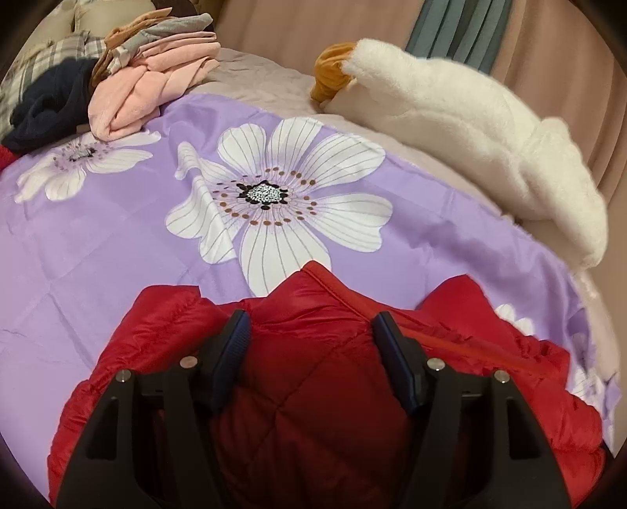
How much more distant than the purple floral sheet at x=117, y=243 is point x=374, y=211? That's about 7.7 centimetres.
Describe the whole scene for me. A two-fingered black gripper is over a bed, with a red quilted item between and around its fingers. The bed has a purple cover with big white flowers, a pile of folded fabrics at the upper left and a fluffy white item at the upper right. A beige padded surface stands behind the bed.
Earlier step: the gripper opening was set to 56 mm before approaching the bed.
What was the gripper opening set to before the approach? 56 mm
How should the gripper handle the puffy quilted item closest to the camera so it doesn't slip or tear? Pinch a thick fold gently but firmly.
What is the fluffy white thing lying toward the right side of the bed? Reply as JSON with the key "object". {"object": "fluffy white fabric item, possibly a blanket or garment"}
